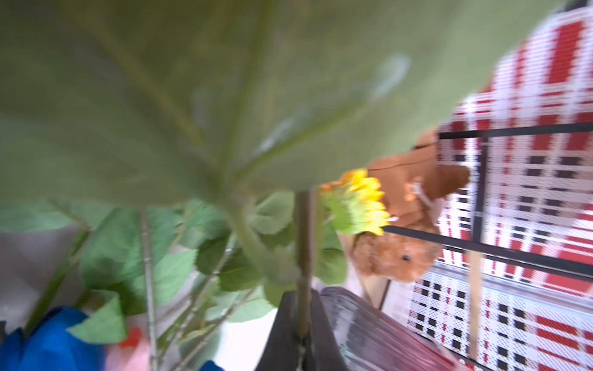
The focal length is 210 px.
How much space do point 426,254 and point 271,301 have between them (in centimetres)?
24.5

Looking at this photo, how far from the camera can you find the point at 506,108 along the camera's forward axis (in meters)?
0.30

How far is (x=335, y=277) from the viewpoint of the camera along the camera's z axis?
0.21m

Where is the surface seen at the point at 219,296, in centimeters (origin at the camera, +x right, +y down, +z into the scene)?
(-6.5, 8.8, 18.0)

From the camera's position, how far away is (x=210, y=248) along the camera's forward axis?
17.3cm

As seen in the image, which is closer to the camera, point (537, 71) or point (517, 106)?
point (537, 71)

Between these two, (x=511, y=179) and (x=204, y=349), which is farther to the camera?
(x=511, y=179)

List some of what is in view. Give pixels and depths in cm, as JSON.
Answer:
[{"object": "yellow sunflower", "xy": [356, 205], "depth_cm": 20.8}]

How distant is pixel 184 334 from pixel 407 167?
303mm

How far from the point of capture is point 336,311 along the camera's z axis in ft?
0.88

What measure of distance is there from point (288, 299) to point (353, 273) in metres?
0.33

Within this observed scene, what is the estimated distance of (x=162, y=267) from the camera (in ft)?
0.45

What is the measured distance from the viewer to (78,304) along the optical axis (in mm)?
122

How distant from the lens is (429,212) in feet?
1.04

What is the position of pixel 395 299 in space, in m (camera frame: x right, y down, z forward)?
(0.270, 0.288, 0.575)

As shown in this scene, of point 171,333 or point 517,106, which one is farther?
point 517,106

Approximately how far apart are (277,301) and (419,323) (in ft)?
2.63

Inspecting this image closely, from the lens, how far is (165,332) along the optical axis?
15.5cm
